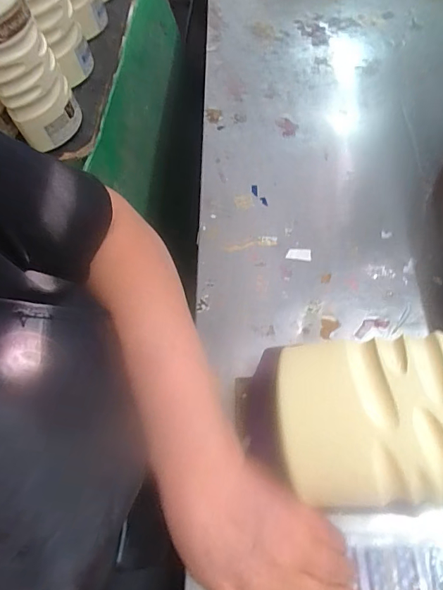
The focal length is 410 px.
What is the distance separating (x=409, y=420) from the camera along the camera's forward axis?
24.4 cm

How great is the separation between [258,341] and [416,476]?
21.0cm

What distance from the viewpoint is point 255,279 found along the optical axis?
46.4 cm

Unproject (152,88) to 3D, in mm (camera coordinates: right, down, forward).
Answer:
(-127, -382, 742)

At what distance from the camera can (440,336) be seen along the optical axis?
0.905 feet

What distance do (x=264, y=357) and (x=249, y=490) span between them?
12.9 centimetres

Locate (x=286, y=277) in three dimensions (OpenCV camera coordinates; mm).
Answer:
(74, -20, 464)

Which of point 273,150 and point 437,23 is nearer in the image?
point 273,150

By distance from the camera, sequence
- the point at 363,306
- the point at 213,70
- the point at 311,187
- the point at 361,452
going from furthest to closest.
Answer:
the point at 213,70 → the point at 311,187 → the point at 363,306 → the point at 361,452

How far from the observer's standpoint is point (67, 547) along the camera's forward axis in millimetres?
211

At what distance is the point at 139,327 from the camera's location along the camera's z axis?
31.0 cm

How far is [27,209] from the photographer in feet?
0.839

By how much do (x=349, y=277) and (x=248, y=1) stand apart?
0.598m

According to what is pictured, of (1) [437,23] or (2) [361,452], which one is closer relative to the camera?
(2) [361,452]

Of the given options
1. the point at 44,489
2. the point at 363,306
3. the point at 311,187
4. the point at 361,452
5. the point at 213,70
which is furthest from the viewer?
the point at 213,70

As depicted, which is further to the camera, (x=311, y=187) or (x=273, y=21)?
(x=273, y=21)

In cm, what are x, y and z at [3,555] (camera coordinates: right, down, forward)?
(-9.9, 11.9, 18.9)

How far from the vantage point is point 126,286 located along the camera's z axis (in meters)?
0.316

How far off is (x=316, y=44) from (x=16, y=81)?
474mm

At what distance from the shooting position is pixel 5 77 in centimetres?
45.5

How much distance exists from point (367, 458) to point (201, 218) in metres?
0.336

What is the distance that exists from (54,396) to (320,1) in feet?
2.629

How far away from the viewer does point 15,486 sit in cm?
20.1
